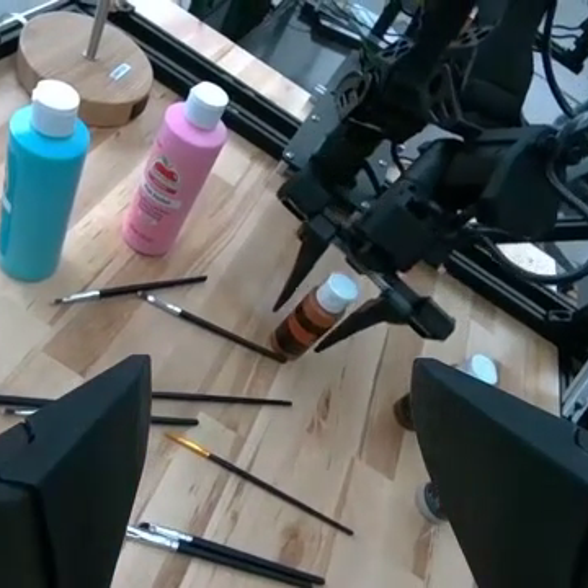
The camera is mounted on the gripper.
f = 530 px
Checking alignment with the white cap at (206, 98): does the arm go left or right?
left

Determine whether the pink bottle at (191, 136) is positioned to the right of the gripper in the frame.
no

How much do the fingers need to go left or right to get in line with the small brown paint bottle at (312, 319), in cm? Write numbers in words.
right by five centimetres

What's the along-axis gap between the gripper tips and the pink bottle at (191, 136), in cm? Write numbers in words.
thirty-one centimetres

